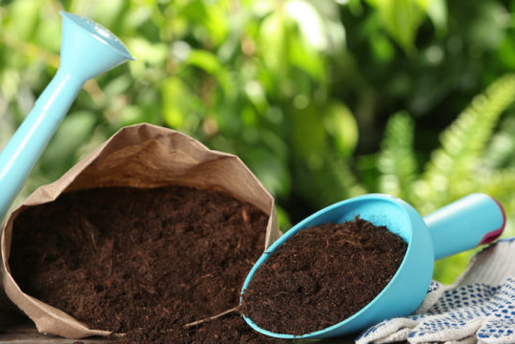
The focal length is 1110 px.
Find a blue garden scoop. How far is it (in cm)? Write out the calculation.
Pixel: (418, 254)
Edge pixels: (242, 315), (502, 208)
Span in pixels = sqrt((502 - 242)^2 + (315 - 208)^2) = 281 px
Real span ≈ 19.3 cm
Depth = focal length * real span / span in pixels = 1110 * 19.3 / 281 = 76.2 cm
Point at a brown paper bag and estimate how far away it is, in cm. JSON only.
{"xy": [125, 170], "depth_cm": 80.9}
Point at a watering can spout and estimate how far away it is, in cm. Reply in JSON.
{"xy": [45, 117], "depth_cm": 78.3}
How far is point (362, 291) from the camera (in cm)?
71.2
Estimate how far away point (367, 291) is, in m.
0.71
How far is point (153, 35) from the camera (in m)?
1.01
